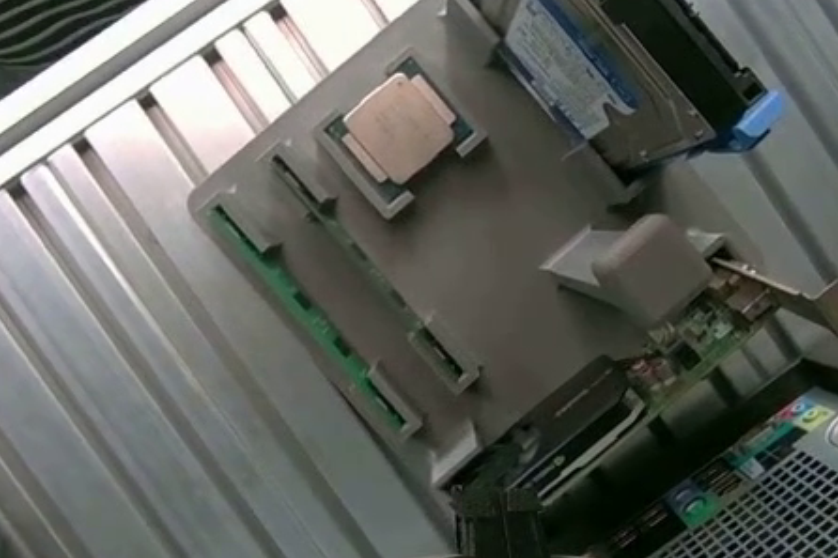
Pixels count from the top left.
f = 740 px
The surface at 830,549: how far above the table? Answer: around 122 millimeters
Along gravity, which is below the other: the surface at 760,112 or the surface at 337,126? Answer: the surface at 337,126
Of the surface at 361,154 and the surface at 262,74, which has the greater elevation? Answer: the surface at 361,154
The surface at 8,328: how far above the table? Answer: around 0 millimeters
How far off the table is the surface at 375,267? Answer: around 15 millimeters
